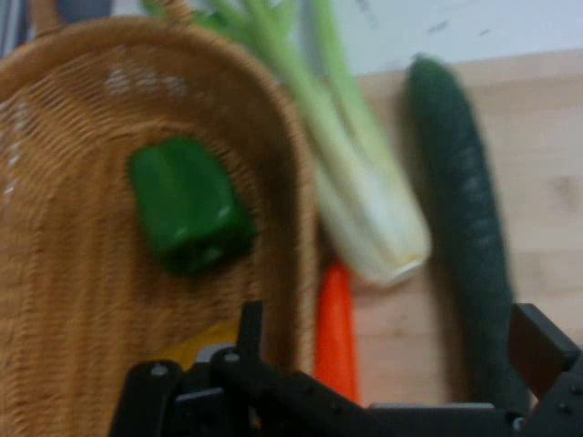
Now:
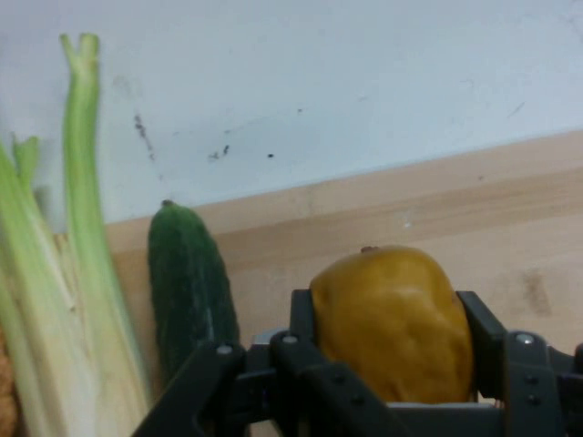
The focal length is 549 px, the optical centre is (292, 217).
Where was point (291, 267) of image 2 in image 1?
[526, 108]
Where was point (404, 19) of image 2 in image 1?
out of view
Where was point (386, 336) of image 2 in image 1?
out of view
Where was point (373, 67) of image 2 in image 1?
out of view
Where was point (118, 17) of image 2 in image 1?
out of view
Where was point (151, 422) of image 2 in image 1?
on the gripper
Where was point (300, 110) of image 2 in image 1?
out of view
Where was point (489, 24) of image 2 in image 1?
out of view
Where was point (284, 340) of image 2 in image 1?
on the gripper
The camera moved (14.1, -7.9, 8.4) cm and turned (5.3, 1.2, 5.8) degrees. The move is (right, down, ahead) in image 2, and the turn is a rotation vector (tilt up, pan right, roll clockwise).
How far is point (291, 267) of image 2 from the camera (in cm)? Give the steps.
Same point in image 1: (526, 108)
Lens distortion: small
Corrected for the turn = (526, 108) rotated by (-5.3, -1.2, -5.8) degrees = (500, 139)
Shift in x = 500 - 291 = 209 px
Pixels from centre = 500 - 292 = 208 px
Depth = (focal length * move right - pixels from centre * move ahead) / shift = (549 * 14.1 - 208 * 8.4) / 209 = (7740.9 - 1747.2) / 209 = 5993.7 / 209 = 28.7 cm
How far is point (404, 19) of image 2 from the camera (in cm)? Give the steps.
Same point in image 1: out of view, so can't triangulate
Depth by eye ~ 35.2 cm
